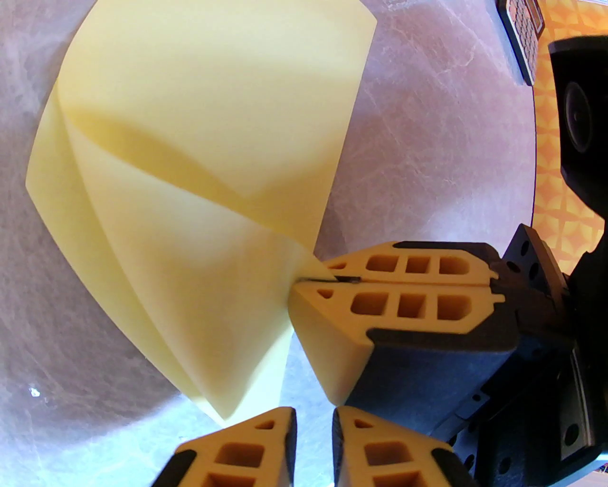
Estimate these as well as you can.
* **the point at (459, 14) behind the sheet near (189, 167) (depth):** 80 mm
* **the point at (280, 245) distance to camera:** 102 mm
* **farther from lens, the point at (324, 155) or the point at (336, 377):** The point at (324, 155)
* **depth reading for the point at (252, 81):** 87 mm
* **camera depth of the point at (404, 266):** 98 mm
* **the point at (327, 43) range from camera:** 101 mm
